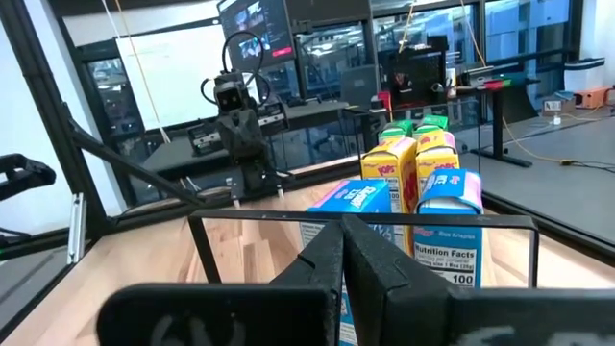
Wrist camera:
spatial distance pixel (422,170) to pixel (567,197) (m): 2.68
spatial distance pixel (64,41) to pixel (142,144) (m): 1.28
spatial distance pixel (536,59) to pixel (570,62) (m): 0.56
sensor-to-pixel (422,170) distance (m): 0.30
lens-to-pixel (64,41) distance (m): 3.24
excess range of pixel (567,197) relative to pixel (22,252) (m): 1.61
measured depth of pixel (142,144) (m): 3.58
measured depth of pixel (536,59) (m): 4.61
